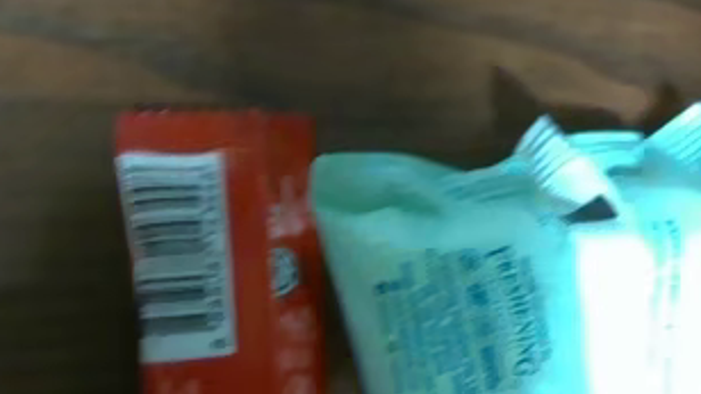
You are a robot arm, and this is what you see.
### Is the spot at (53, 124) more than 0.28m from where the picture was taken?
No.

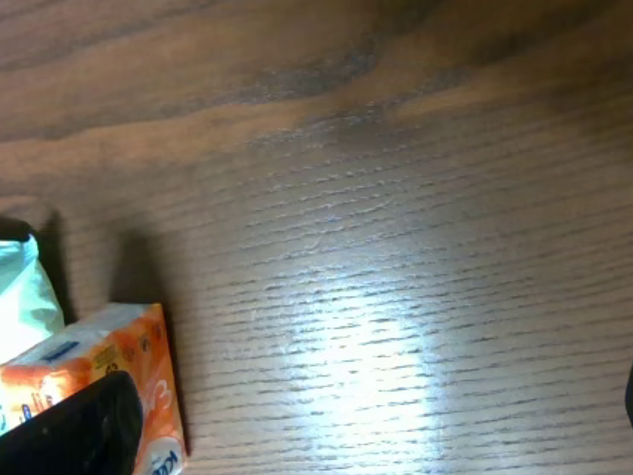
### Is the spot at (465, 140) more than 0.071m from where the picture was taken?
Yes.

